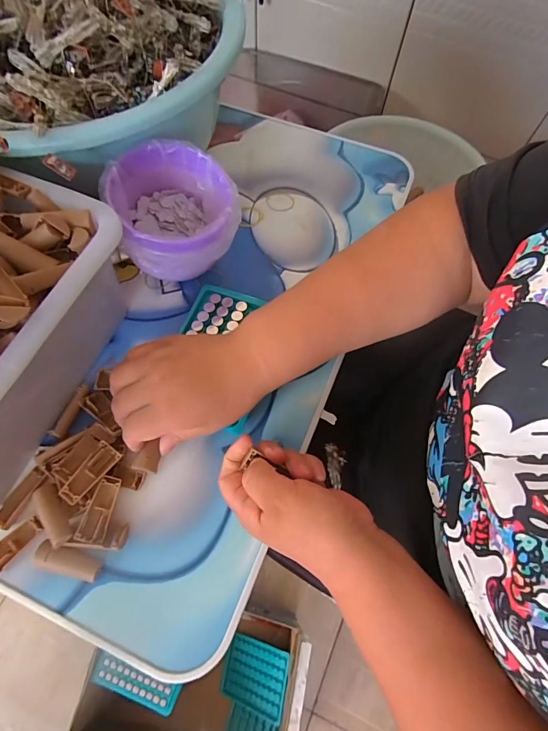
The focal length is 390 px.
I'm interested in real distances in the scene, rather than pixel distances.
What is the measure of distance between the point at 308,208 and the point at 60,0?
29.2cm

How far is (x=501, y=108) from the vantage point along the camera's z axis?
960 mm

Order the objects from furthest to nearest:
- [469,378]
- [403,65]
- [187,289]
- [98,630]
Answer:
1. [403,65]
2. [187,289]
3. [98,630]
4. [469,378]

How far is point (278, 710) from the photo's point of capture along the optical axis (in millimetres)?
626

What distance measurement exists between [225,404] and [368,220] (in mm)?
296

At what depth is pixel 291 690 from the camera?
1.938 feet

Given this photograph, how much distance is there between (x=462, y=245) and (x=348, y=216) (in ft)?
0.617

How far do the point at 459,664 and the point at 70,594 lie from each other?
272 mm

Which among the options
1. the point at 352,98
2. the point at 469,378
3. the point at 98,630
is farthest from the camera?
the point at 352,98

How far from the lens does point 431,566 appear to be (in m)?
0.307

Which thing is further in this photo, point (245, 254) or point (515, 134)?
point (515, 134)

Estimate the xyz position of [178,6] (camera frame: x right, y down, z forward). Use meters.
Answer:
(-0.097, -0.364, 0.390)

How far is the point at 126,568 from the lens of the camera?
0.990 ft

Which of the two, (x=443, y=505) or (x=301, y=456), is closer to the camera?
(x=443, y=505)

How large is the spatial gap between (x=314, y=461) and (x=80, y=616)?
0.210 m

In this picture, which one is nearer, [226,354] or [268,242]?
[226,354]

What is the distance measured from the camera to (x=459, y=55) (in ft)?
3.028

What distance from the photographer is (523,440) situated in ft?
0.689

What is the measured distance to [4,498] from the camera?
1.059ft

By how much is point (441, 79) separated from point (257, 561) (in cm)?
117.8

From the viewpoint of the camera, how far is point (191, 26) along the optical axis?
38.0 cm

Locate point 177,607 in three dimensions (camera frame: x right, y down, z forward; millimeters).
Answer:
(-74, 185, 295)

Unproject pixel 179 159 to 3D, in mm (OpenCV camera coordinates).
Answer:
(-90, -197, 369)
